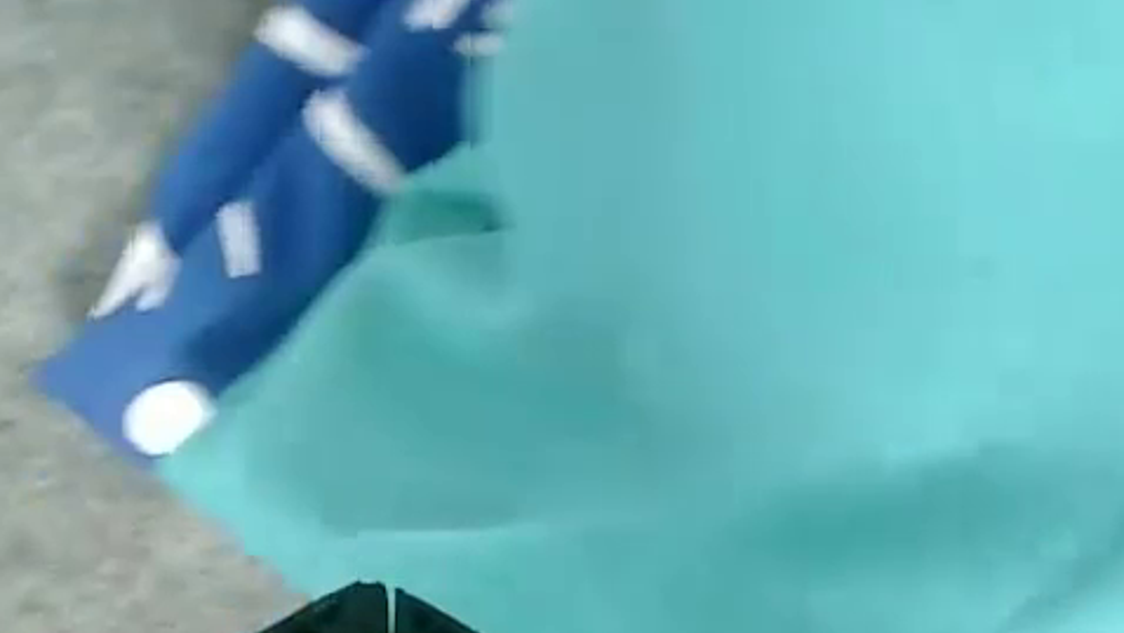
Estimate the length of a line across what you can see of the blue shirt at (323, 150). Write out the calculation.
Actual span ≈ 2.6 cm
Edges: (226, 88), (390, 194)
Apparent span = √((390 − 226)² + (194 − 88)²) = 195 px
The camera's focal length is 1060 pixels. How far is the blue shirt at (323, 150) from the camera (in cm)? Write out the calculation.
Depth = focal length × actual span ÷ apparent span = 1060 × 2.6 ÷ 195 = 14.1 cm
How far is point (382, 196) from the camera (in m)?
0.140
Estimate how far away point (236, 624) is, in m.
0.183
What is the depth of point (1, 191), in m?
0.157
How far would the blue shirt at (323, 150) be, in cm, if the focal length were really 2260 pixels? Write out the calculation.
Depth = focal length × actual span ÷ apparent span = 2260 × 2.6 ÷ 195 = 30.1 cm
